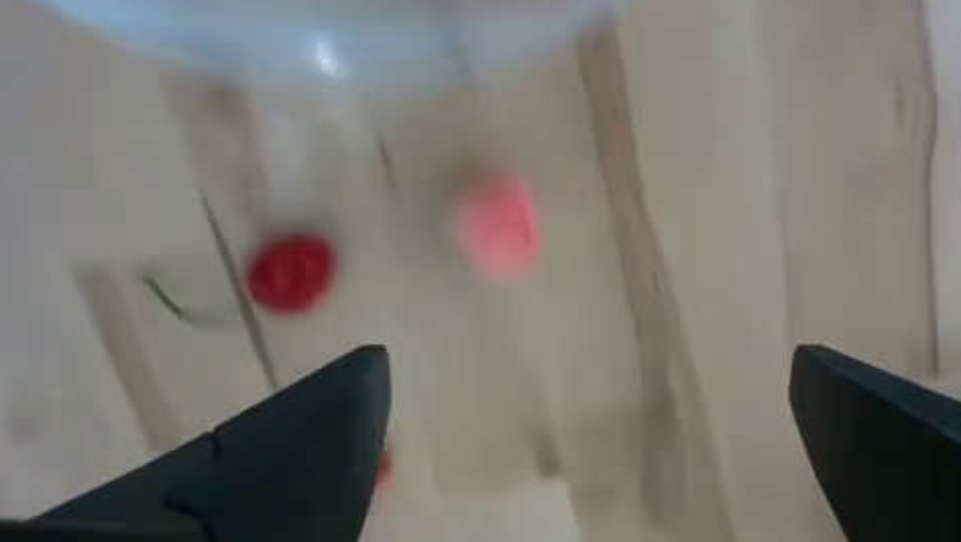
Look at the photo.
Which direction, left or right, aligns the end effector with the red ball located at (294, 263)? Left.
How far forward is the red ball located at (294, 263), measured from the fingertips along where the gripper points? 7.9 centimeters.
